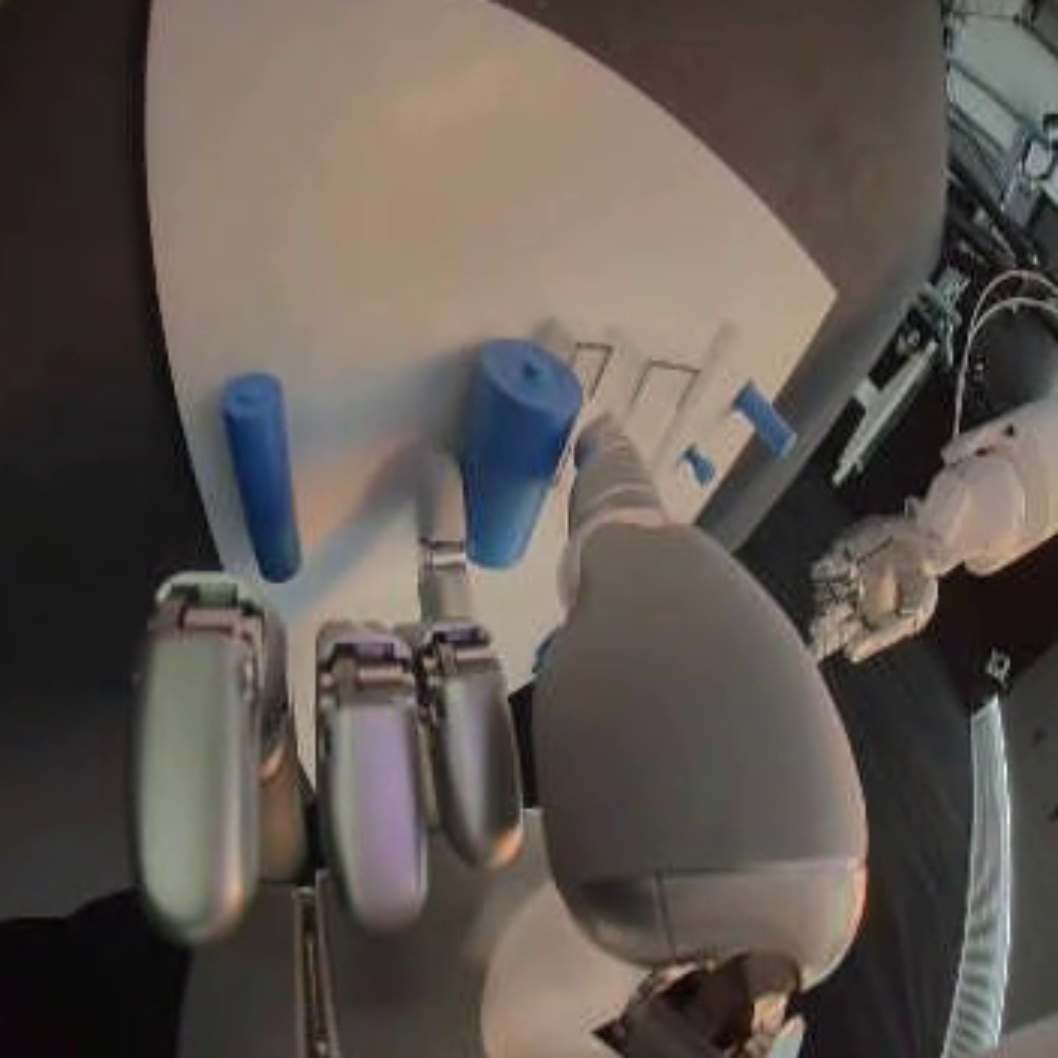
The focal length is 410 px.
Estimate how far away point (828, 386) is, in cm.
38.2
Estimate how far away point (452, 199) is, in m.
0.083
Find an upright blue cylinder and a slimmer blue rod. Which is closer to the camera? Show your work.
Upright blue cylinder: pixel (518, 443), depth ≈ 11.3 cm
Slimmer blue rod: pixel (256, 473), depth ≈ 8.4 cm
Compare the depths: 8.4 < 11.3
Closer to the camera: slimmer blue rod
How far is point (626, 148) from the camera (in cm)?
9.4
